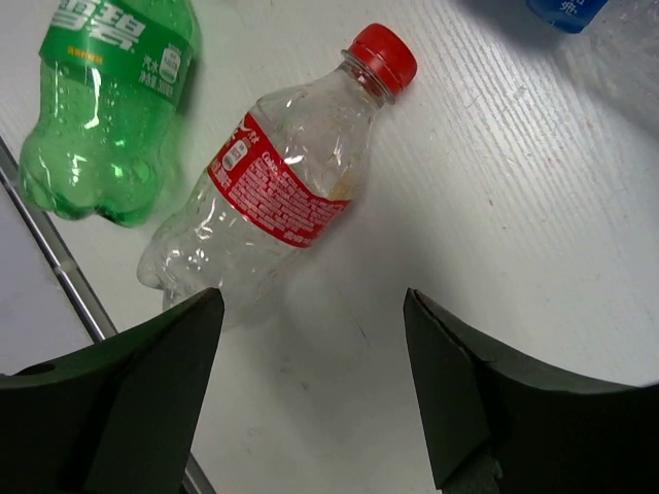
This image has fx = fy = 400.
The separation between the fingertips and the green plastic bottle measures twelve centimetres.
